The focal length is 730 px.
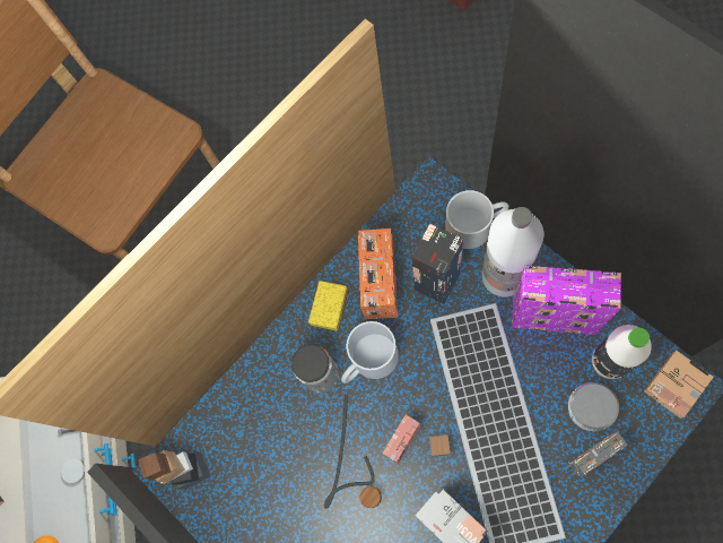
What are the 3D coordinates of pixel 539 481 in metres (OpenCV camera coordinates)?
(0.315, 0.371, 1.293)

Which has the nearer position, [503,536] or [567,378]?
[503,536]

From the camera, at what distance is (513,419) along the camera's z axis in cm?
132.9

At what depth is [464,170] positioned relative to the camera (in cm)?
238.8

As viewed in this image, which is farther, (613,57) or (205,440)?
(205,440)

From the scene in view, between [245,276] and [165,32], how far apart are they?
1506 mm

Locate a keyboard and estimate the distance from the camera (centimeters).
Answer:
[496,428], 133.0 centimeters

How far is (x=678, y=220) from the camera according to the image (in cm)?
153.6

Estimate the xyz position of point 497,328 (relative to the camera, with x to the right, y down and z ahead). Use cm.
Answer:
(25.7, 10.8, 138.2)

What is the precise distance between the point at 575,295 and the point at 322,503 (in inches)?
23.08

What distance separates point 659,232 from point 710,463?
2.661 ft

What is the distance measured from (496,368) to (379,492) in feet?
1.026

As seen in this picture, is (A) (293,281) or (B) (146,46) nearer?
(A) (293,281)

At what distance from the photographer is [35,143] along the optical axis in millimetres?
2041

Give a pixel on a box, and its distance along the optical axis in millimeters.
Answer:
(450,519), 1157 millimeters

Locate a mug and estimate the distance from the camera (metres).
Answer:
[371, 352], 1.405 metres

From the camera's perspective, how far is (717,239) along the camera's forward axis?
1.485 m

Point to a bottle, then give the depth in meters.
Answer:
(621, 352), 1.204 meters

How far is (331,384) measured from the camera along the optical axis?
1.356 m

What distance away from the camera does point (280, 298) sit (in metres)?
1.792

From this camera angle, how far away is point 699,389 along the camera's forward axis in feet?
4.276
